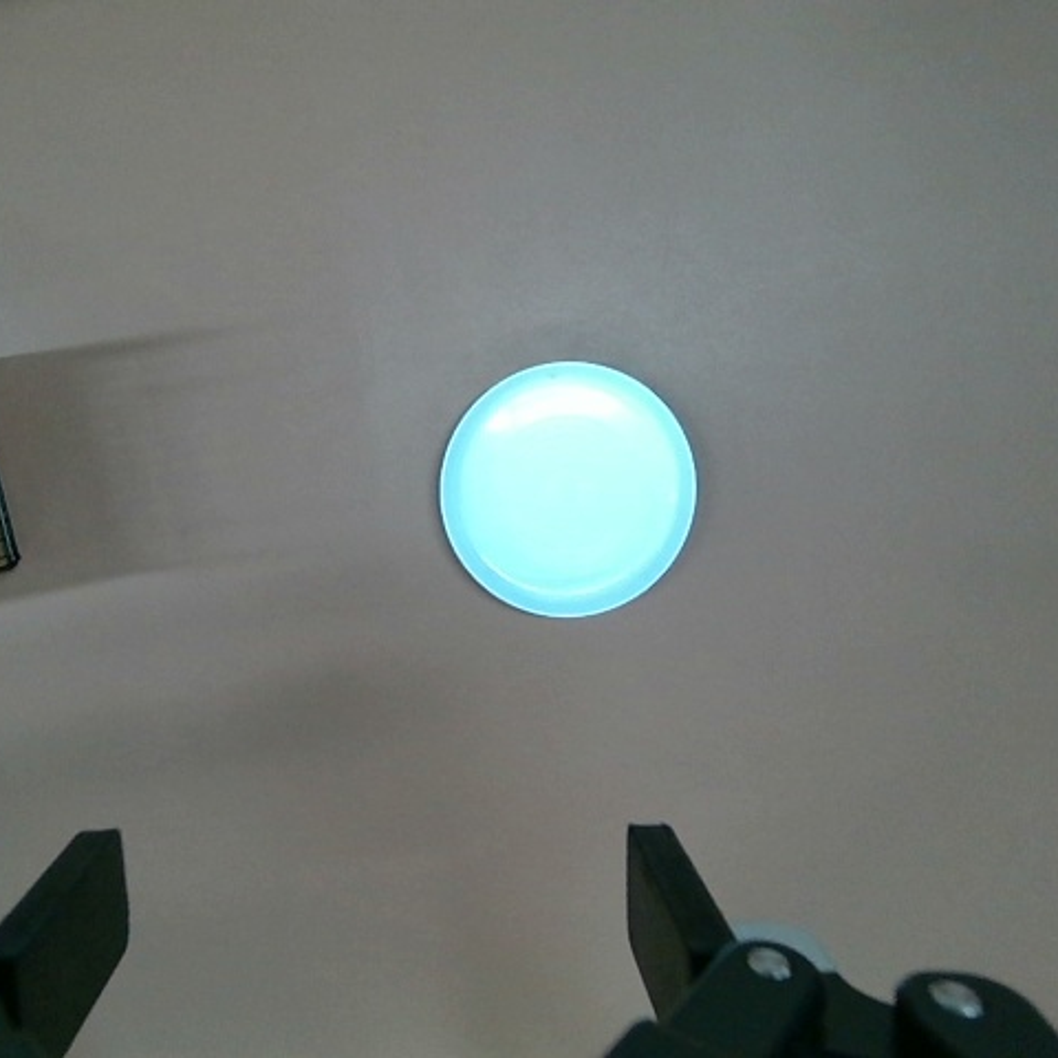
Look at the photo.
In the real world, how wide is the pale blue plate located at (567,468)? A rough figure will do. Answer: About 18 cm across.
